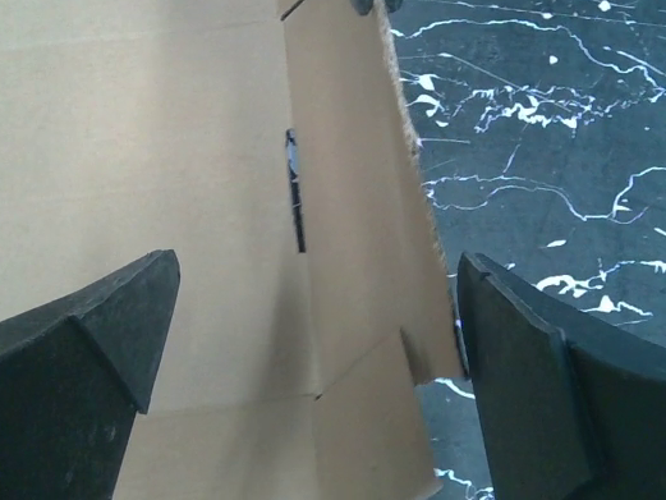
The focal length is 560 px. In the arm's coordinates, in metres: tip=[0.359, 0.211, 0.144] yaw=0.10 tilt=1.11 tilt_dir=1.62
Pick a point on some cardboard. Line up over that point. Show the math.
Cardboard: at (60, 74)
Spot straight below the gripper: (297, 292)
Offset right in the picture ≈ -0.122 m
Offset up in the picture ≈ 0.111 m
Picture right, in the arm's axes = (cos(yaw), sin(yaw)) = (cos(0.10), sin(0.10)) = (0.995, 0.100)
Picture up, in the arm's axes = (-sin(yaw), cos(yaw)) = (-0.100, 0.995)
Move = offset right × picture right + offset up × picture up = -0.122 × (0.995, 0.100) + 0.111 × (-0.100, 0.995) = (-0.132, 0.098) m
Goal = tip + move = (0.359, 0.211) + (-0.132, 0.098) = (0.227, 0.309) m
Length of the move = √((-0.132)² + 0.098²) = 0.164 m
Lined up already (within 0.02 m)? 0.164 ≥ 0.02, so no
